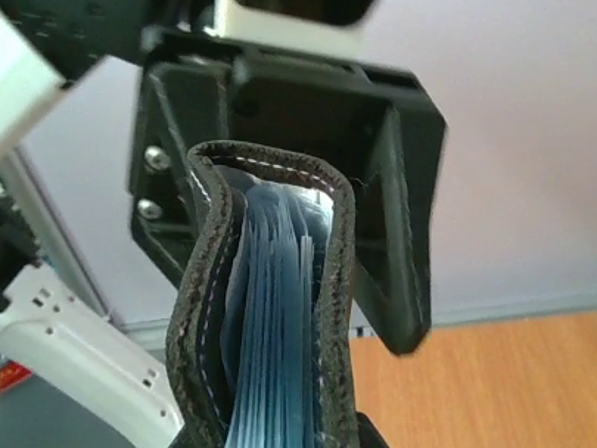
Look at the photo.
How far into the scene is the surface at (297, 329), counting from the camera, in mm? 73 millimetres, roughly.
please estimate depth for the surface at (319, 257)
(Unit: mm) Close to 86 millimetres.
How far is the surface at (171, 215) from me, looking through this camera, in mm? Close to 193 millimetres.
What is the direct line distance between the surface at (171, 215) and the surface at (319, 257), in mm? 116 millimetres or so.
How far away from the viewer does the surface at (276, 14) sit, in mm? Roughly 178 millimetres.
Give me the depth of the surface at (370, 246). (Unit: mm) I'd estimate 184 millimetres.
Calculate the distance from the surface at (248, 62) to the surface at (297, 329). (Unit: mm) Somewhere around 125 millimetres.
